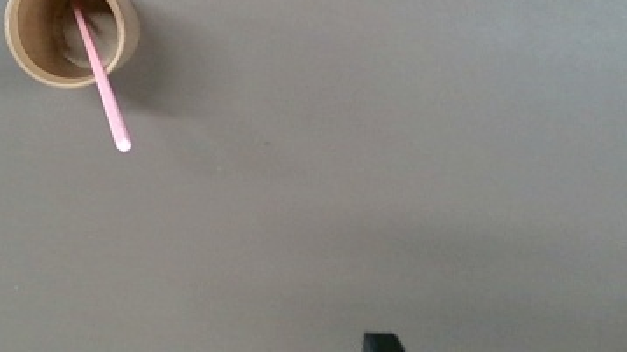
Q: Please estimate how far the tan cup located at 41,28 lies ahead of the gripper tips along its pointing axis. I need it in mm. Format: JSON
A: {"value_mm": 376}
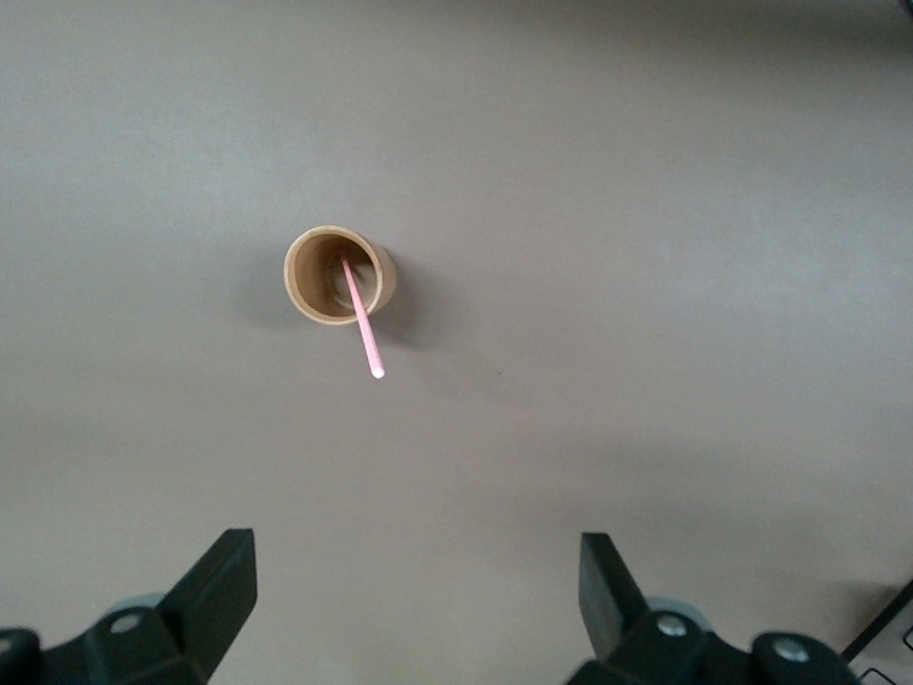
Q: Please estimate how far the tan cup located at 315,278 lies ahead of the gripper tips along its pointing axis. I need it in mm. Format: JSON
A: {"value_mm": 381}
